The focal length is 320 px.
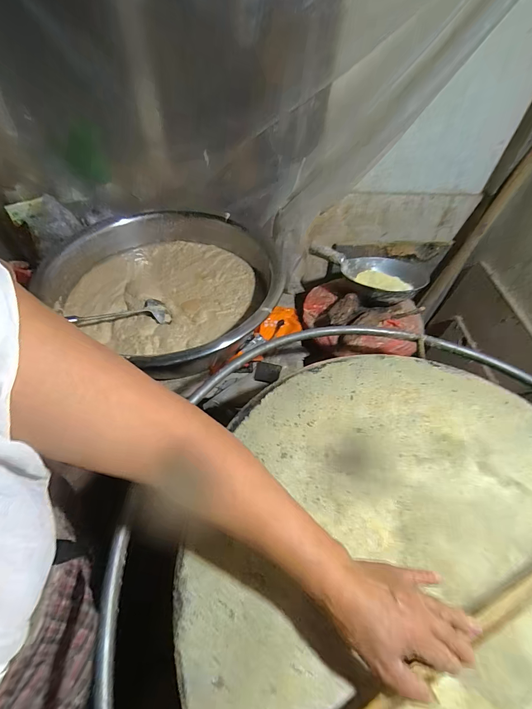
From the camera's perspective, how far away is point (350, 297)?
816 millimetres

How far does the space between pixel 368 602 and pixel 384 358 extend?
40.3 cm

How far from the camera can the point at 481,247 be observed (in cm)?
101.6

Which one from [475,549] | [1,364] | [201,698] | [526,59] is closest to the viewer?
[1,364]

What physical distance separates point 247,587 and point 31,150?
118.6 centimetres

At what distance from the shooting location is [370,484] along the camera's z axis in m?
0.447

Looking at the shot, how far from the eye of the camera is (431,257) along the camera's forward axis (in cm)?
110.2

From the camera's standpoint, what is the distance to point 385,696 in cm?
29.8

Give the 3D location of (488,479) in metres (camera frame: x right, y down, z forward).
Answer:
(0.322, 0.182, 0.461)

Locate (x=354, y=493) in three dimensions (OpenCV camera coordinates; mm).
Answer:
(122, 192, 439)

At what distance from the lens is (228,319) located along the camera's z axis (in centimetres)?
81.1

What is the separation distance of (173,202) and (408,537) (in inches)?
44.58

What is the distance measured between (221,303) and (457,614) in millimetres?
721

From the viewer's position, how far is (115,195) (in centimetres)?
97.5

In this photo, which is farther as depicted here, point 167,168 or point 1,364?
point 167,168

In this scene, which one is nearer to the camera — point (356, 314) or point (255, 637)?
point (255, 637)

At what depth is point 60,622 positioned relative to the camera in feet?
1.386

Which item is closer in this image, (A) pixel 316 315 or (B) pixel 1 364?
(B) pixel 1 364

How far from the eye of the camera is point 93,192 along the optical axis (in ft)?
3.189

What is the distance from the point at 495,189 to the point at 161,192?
1034mm

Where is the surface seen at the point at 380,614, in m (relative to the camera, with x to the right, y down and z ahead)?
(0.106, 0.240, 0.294)

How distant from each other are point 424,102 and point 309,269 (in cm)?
51.5

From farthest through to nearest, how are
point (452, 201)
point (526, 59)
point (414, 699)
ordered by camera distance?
point (452, 201)
point (526, 59)
point (414, 699)
